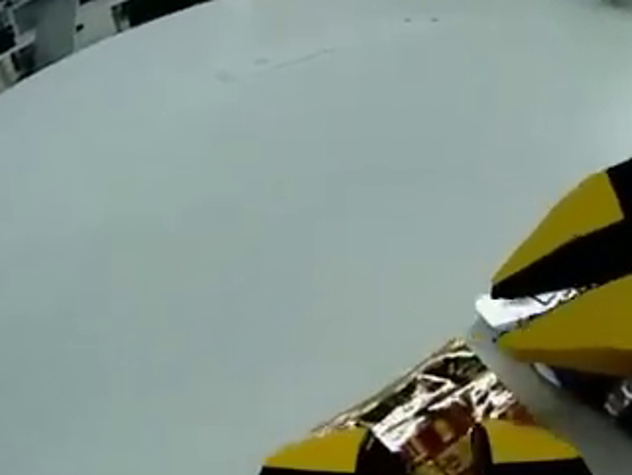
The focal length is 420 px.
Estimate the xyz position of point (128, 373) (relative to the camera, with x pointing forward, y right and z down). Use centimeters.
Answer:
(15.8, -8.2, 5.6)

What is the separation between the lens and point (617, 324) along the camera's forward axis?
0.07 meters

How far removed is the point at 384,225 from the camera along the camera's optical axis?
0.651 ft

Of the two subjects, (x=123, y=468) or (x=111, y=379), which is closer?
(x=123, y=468)

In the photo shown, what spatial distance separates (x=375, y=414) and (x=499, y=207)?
0.12m

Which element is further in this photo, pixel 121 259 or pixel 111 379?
pixel 121 259

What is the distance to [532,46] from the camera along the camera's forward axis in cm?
38.0

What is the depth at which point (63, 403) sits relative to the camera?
15.0 cm

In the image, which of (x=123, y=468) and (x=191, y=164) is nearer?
(x=123, y=468)

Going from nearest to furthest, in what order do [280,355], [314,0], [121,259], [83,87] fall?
[280,355], [121,259], [83,87], [314,0]

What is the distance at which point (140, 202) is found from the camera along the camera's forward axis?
0.812ft

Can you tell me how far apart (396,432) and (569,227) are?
0.277ft

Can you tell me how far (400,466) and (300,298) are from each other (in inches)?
3.20

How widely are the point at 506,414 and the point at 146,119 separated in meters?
0.35

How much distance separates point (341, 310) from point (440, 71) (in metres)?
0.26

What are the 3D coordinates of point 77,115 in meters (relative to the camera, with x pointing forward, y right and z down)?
(0.406, -0.280, -0.135)

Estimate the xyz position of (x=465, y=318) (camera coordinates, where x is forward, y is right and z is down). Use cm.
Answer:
(15.3, 5.8, 3.2)

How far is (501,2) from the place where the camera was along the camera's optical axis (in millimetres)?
557

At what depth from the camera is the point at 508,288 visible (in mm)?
116

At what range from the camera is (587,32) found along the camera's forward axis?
16.83 inches

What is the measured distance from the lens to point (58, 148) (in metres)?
0.35

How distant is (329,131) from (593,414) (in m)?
0.23

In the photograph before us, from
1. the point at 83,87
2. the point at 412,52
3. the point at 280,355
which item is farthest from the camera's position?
the point at 83,87
